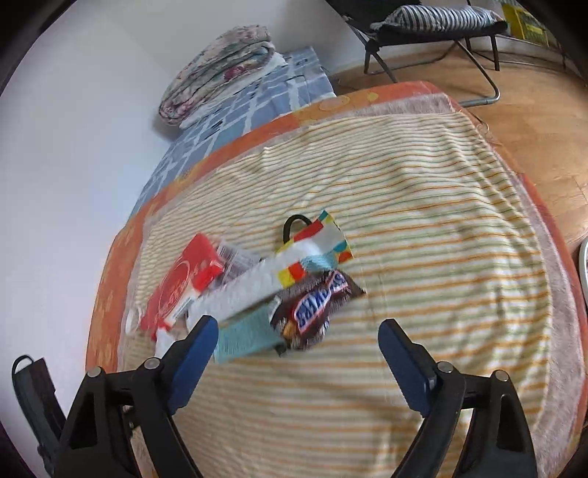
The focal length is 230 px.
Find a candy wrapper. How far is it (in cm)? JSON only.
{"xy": [305, 307], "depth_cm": 15.7}
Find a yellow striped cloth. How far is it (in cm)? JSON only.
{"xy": [423, 201], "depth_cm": 17.7}
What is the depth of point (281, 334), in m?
0.161
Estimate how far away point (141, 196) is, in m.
0.869
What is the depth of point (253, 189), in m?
0.297
